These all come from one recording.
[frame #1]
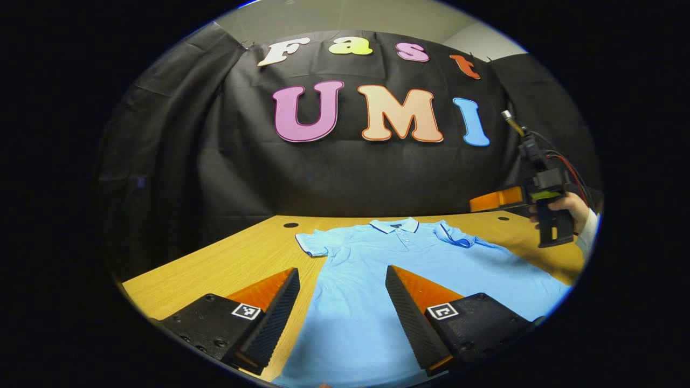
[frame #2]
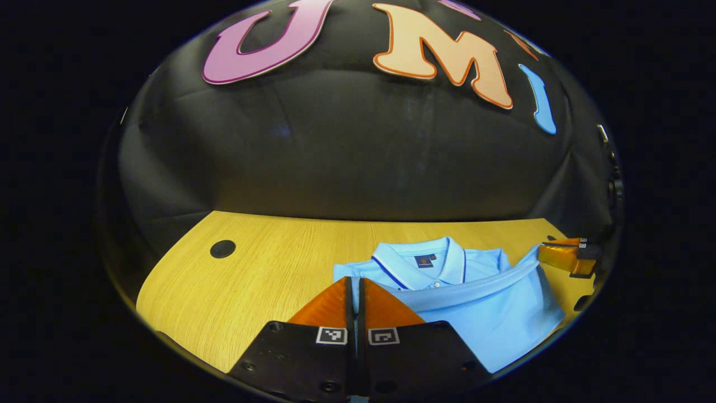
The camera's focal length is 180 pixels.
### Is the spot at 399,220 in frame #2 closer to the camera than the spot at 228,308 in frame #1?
no

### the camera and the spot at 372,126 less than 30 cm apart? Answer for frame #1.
no

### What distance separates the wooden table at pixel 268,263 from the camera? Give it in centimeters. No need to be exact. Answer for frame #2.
approx. 23 cm

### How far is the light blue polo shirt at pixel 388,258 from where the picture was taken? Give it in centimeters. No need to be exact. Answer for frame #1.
approx. 30 cm

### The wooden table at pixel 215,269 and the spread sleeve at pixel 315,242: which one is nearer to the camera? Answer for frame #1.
the wooden table

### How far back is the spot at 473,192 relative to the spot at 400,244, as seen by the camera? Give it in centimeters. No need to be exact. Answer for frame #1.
approx. 22 cm

